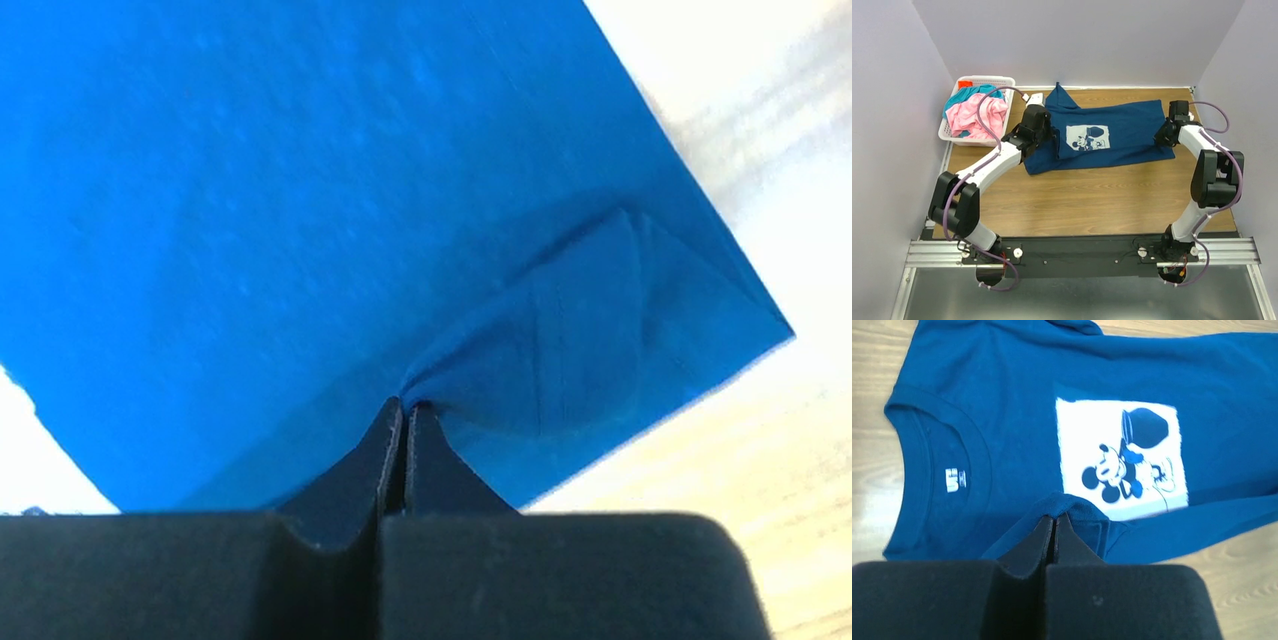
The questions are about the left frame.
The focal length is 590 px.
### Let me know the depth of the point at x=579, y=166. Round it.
17 centimeters

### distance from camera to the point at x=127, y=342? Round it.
23 centimeters

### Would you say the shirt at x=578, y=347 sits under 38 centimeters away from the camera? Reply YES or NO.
YES

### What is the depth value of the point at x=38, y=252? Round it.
23 centimeters

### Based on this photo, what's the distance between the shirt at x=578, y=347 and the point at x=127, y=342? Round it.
17 centimeters

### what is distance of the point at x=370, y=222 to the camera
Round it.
19 centimeters

